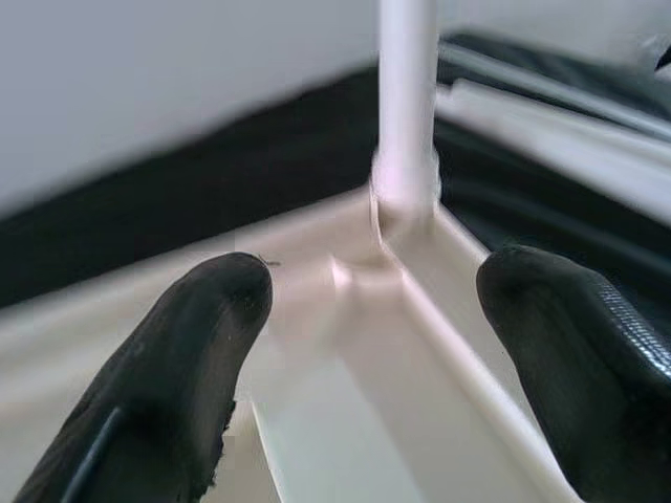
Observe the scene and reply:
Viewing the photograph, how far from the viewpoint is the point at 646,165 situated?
0.967 feet

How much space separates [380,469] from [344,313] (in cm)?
8.5

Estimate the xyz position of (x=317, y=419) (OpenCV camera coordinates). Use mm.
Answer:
(-10, 78, 196)

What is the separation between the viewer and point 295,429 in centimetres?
19.4

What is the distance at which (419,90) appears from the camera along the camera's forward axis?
0.249m

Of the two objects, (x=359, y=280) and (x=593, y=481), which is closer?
(x=593, y=481)

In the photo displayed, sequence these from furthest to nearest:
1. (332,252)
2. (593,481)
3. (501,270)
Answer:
1. (332,252)
2. (501,270)
3. (593,481)

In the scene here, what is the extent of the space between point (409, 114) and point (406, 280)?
0.099 meters

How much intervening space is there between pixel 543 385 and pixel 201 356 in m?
0.058

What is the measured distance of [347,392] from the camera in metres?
0.206

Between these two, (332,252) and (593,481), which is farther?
(332,252)

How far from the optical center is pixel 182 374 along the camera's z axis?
0.198 ft

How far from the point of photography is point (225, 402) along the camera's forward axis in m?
0.077

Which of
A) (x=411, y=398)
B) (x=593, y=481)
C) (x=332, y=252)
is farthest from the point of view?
(x=332, y=252)

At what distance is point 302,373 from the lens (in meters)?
0.215

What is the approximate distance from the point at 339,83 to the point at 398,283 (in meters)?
0.283

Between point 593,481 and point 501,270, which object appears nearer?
point 593,481

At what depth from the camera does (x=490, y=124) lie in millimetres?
389

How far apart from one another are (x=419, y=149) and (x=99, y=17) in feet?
0.832

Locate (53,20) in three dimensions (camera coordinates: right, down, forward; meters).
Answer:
(-0.199, -0.161, 0.297)

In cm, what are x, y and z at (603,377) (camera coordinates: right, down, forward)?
(3.8, 1.8, 6.0)

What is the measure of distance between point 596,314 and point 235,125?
15.53 inches

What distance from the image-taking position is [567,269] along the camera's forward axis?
0.075 m
